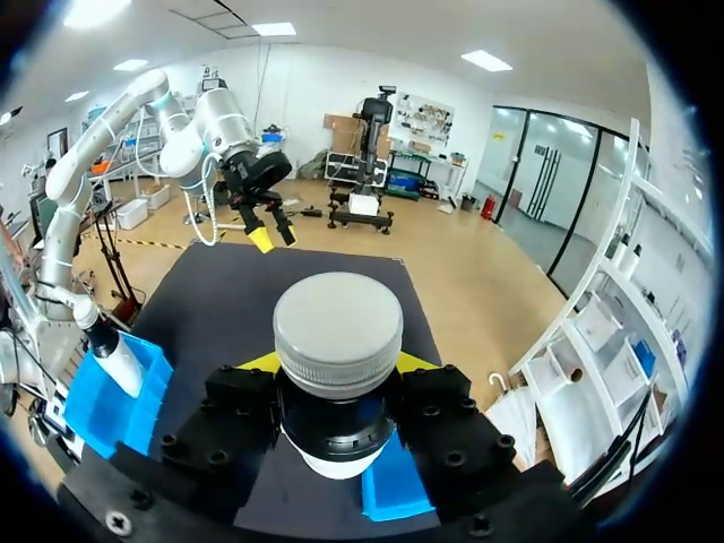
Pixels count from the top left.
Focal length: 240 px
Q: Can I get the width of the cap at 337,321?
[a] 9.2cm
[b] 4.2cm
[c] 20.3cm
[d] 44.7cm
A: b
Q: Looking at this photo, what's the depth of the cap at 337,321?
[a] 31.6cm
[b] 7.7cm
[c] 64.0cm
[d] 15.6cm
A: b
